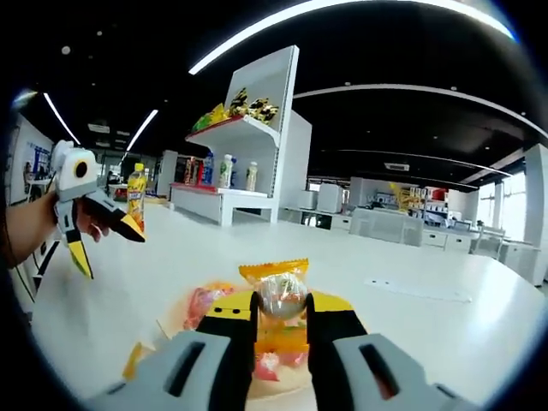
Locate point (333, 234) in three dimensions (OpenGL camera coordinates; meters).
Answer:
(0.276, -0.151, -0.932)

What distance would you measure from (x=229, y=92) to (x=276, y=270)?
1656 mm

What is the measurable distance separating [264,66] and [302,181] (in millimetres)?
2357

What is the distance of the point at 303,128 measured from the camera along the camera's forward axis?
320.3cm

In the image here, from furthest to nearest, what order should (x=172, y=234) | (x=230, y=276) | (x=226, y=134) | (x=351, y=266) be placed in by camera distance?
(x=226, y=134) > (x=172, y=234) > (x=351, y=266) > (x=230, y=276)

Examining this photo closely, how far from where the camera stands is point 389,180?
543.4 centimetres

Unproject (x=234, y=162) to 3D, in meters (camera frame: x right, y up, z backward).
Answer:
(-0.303, 0.278, -1.097)

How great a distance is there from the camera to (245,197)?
0.853 meters

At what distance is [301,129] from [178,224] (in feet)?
9.888

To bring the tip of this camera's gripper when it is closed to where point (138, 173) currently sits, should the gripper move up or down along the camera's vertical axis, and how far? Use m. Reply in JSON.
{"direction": "up", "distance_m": 0.154}

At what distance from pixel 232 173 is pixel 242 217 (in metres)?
0.285

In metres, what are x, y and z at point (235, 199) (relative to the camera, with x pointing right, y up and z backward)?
(-0.210, 0.028, -0.808)

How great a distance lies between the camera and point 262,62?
1121 millimetres

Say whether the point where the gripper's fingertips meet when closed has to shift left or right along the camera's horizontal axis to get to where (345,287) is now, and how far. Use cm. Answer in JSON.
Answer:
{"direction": "right", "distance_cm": 11.8}

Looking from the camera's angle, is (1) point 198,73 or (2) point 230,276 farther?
(1) point 198,73

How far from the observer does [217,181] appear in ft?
3.251

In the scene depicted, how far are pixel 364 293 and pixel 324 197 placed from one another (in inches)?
85.32

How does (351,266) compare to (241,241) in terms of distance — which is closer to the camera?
(351,266)

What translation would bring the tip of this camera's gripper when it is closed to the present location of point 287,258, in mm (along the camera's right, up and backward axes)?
(3, -87, -351)

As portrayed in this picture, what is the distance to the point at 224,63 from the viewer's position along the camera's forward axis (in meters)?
1.991

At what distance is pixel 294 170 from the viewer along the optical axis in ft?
10.023

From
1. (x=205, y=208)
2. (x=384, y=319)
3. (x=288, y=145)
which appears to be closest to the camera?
(x=384, y=319)

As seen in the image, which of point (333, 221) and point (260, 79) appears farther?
point (333, 221)

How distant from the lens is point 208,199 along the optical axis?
0.815 metres

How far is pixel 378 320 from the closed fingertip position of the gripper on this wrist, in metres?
0.196

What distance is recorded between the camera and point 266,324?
9.4 cm

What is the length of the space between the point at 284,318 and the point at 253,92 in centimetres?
141.2
